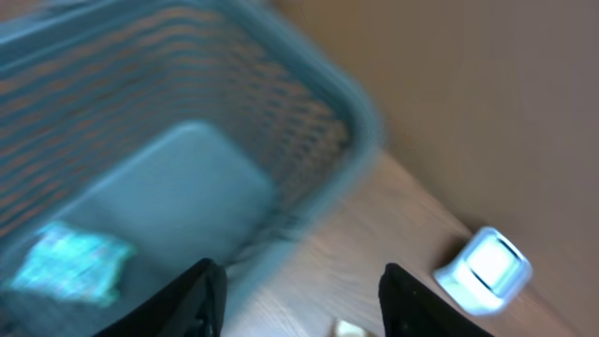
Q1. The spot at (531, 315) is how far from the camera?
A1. It's about 590 millimeters away.

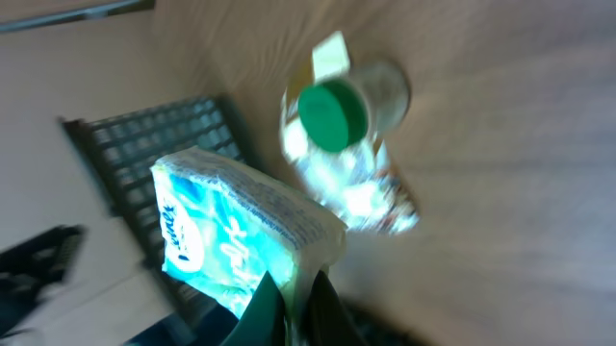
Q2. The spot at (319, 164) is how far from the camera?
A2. It's about 385 millimeters away.

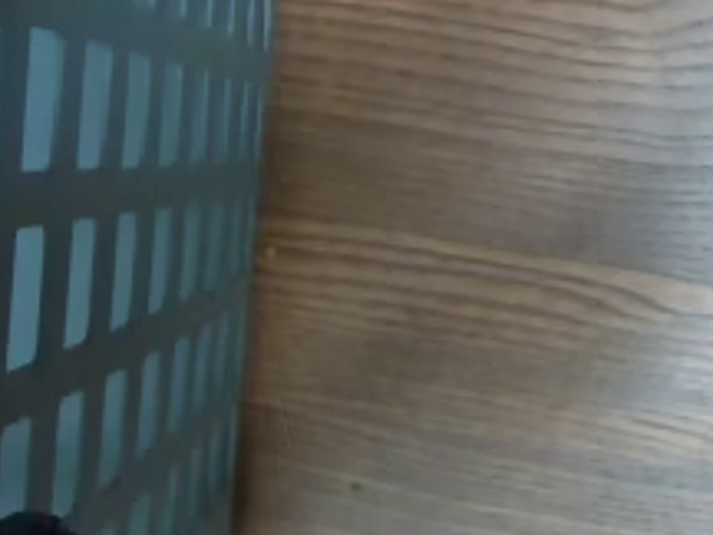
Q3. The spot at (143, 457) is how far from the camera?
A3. It's about 297 millimeters away.

